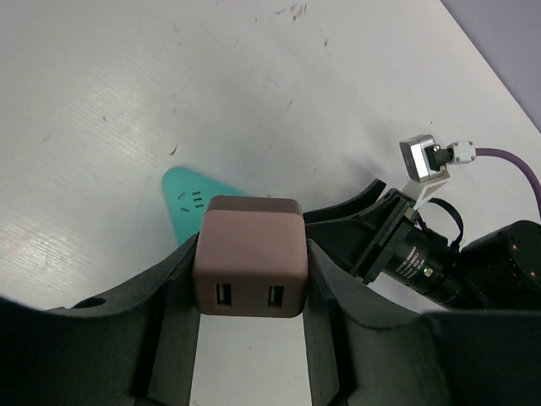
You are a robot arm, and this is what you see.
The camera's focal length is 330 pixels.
1. How far is point <439, 212> from me, looking through this camera in inches? Round it.
The image puts point <439, 212> at a depth of 20in.
2. How far is point <245, 290> from me, looking through this camera in inches? Round it.
The image puts point <245, 290> at a depth of 4in.
3. How far is point <260, 113> from me, looking through this camera in inches? Round it.
The image puts point <260, 113> at a depth of 15in.
4. How far is point <231, 299> from me, looking through this camera in inches? Round it.
The image puts point <231, 299> at a depth of 5in.
5. How far is point <363, 160> from me, looking through this camera in inches? Round it.
The image puts point <363, 160> at a depth of 17in.
6. How far is point <256, 361> from me, looking through this camera in inches? Round it.
The image puts point <256, 361> at a depth of 16in.
7. What depth does the camera see point <394, 192> at in inches? Round it.
From the lens, point <394, 192> is about 11in away.
